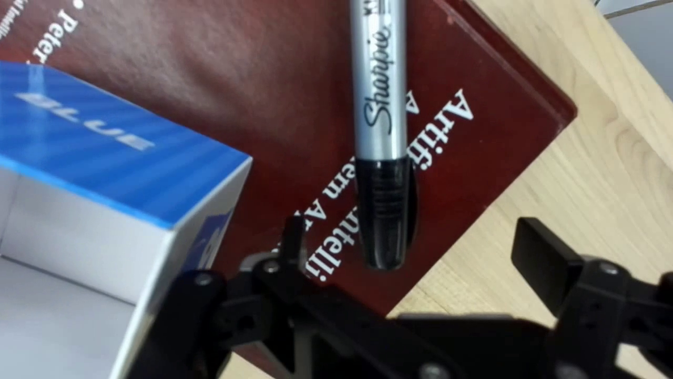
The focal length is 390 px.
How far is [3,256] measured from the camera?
175 millimetres

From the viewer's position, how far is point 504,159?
0.571ft

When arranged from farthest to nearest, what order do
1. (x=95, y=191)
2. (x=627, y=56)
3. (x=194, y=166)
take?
(x=627, y=56) → (x=194, y=166) → (x=95, y=191)

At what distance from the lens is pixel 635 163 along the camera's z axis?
0.218 m

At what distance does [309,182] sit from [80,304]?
11.3cm

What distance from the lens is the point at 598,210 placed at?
0.732 feet

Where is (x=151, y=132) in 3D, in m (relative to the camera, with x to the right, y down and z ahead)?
(-0.067, -0.021, 0.139)

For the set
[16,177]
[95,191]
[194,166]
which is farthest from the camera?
[16,177]

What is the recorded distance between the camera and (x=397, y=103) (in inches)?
5.82

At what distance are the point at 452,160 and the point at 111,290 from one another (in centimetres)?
16.9

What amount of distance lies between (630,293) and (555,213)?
124mm

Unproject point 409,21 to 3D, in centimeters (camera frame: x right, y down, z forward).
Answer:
(2.9, -6.9, 15.8)

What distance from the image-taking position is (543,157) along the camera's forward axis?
0.703ft

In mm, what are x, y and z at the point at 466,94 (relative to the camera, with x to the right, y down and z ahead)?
(55, -41, 166)

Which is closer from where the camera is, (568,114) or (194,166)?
(194,166)

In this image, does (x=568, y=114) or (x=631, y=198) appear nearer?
(x=568, y=114)

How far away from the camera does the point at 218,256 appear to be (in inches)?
7.15

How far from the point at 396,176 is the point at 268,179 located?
59mm

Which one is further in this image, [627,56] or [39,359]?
[627,56]

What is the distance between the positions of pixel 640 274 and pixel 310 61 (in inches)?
9.16

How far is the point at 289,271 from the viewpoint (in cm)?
11.4

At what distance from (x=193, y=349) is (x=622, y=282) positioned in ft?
0.379

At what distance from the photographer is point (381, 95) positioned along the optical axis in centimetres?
14.6
